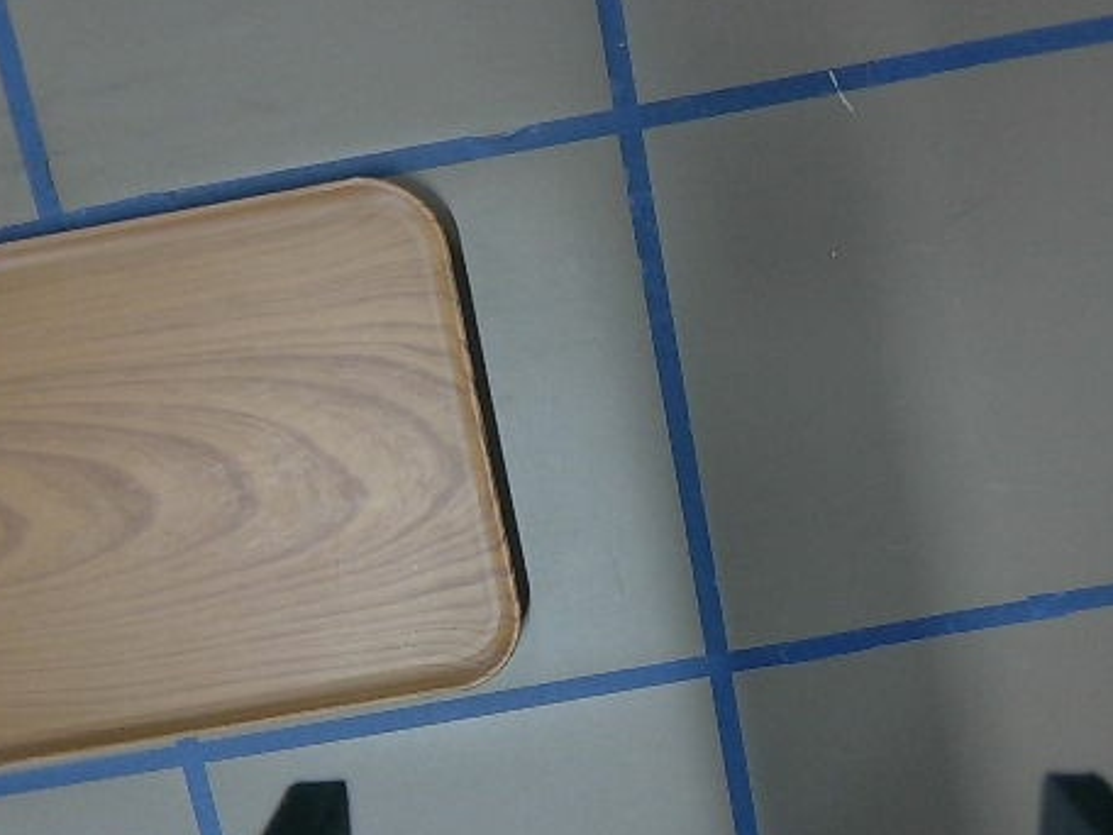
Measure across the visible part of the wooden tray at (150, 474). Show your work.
Real size ≈ 22.4 cm
Edge pixels: (100, 227), (184, 728)
Size in the image = sqrt((184 - 100)^2 + (728 - 227)^2) = 508 px
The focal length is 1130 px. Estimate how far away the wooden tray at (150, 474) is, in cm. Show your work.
Distance from the camera = focal length * real size / size in the image = 1130 * 22.4 / 508 = 49.8 cm
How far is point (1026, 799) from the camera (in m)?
0.517
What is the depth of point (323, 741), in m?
0.510
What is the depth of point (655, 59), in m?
0.459
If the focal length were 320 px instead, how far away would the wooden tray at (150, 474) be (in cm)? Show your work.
Distance from the camera = focal length * real size / size in the image = 320 * 22.4 / 508 = 14.1 cm
